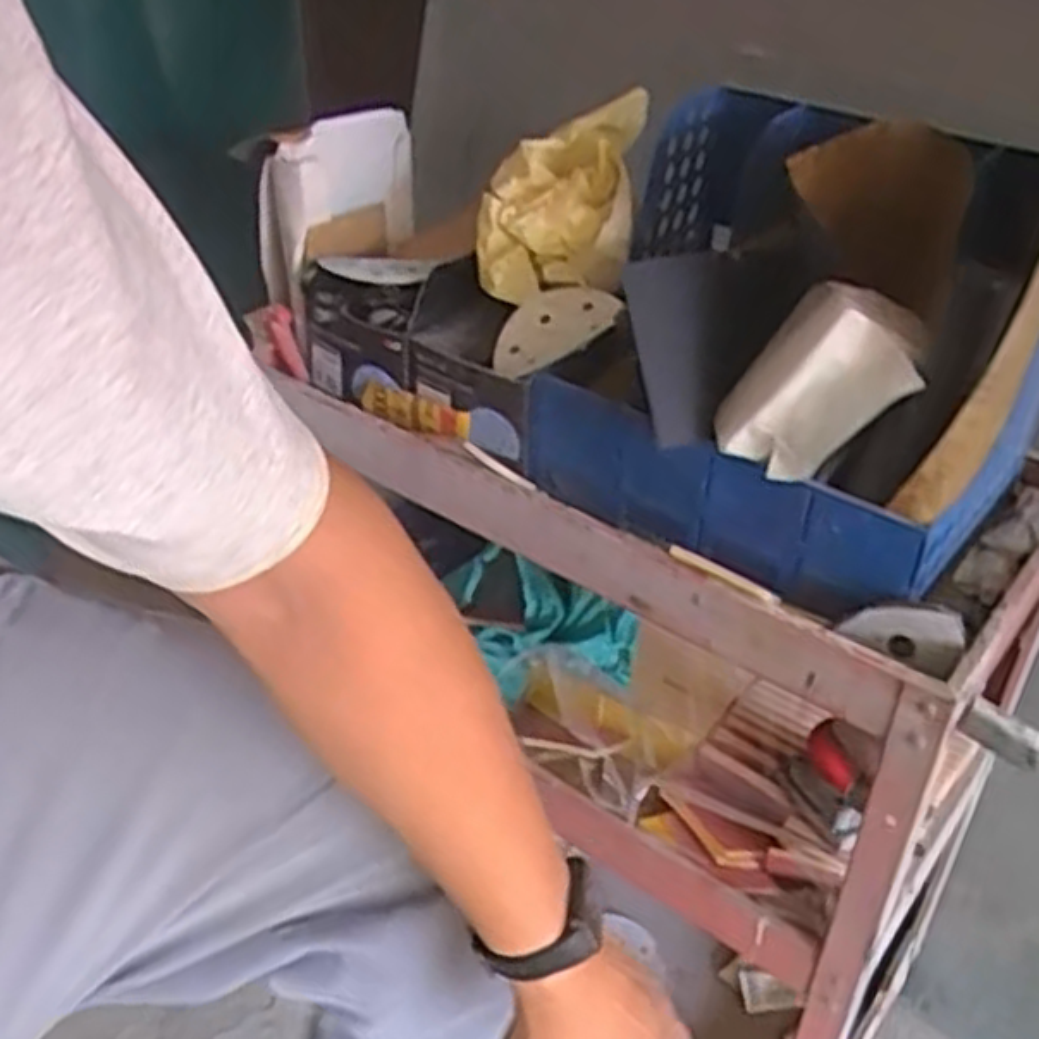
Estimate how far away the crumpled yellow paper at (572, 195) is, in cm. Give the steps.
Opposite edges: (636, 87), (607, 290)
Physical size ≈ 17.9 cm
Size in the image = √((636 - 607)² + (290 - 87)²) = 205 px
Focal length ≈ 1110 px
Depth = focal length · physical size / size in the image = 1110 · 17.9 / 205 = 96.9 cm
